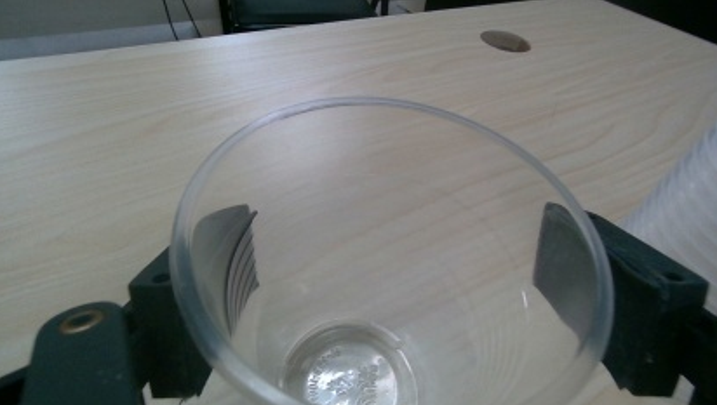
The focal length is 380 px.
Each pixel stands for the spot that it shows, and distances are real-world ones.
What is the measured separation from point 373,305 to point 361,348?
0.02m

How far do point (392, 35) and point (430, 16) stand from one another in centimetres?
7.2

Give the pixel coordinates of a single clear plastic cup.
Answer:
(385, 339)

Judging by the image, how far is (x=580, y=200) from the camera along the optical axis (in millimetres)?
214

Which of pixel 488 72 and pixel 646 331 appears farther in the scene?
pixel 488 72

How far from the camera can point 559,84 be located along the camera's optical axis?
0.31 metres

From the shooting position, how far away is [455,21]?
388 mm

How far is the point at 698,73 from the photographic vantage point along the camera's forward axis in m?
0.36

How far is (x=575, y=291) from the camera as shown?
3.12 inches

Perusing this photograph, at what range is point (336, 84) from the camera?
274 millimetres

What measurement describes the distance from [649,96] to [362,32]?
0.25 meters

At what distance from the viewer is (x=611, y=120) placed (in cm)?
28.0

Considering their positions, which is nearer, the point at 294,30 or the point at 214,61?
the point at 214,61

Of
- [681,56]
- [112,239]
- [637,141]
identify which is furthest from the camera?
[681,56]

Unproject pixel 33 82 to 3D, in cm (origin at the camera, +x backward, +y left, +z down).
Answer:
(-23.6, 20.5, -7.6)

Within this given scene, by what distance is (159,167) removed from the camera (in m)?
0.20

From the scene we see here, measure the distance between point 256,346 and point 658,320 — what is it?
116 mm

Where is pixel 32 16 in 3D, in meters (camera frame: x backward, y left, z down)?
(-1.032, 0.897, -0.512)
